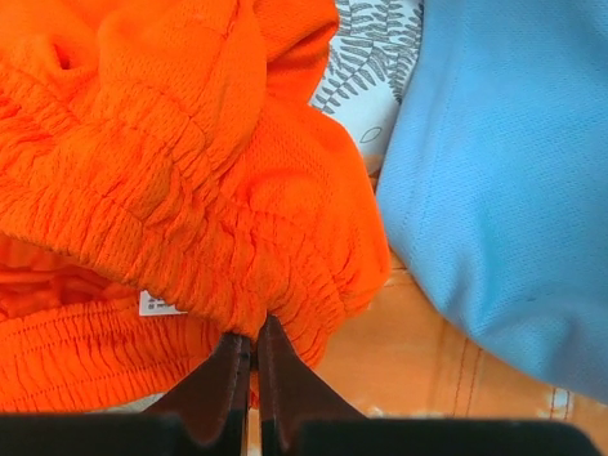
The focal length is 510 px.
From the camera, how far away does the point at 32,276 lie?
0.210m

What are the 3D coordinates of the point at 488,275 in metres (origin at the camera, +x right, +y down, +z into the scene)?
(0.078, 0.020, 0.221)

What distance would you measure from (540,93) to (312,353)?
16.5 cm

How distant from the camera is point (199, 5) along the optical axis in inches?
6.02

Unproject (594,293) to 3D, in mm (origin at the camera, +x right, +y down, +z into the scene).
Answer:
(116, 26, 210)

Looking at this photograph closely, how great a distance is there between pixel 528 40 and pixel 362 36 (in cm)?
7.6

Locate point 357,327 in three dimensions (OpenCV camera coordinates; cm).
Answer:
(2.5, 4.8, 24.1)

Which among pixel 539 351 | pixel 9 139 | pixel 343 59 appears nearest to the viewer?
pixel 9 139

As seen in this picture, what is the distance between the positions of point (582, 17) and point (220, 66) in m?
0.168

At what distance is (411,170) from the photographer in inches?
8.93

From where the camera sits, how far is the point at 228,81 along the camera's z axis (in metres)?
0.151

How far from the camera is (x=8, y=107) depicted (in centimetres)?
13.4

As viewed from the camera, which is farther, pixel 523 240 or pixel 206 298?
pixel 523 240

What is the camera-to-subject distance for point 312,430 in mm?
33

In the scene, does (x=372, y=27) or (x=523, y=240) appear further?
(x=372, y=27)

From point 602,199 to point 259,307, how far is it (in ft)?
0.554

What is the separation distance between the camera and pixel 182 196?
0.137m

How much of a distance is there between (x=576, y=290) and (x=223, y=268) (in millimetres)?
155

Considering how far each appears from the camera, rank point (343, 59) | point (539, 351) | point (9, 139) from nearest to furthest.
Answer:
point (9, 139)
point (539, 351)
point (343, 59)

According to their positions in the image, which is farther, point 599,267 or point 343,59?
point 343,59

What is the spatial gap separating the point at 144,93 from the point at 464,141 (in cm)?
14.8

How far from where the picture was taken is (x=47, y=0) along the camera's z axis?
170 millimetres

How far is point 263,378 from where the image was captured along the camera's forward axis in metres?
0.097
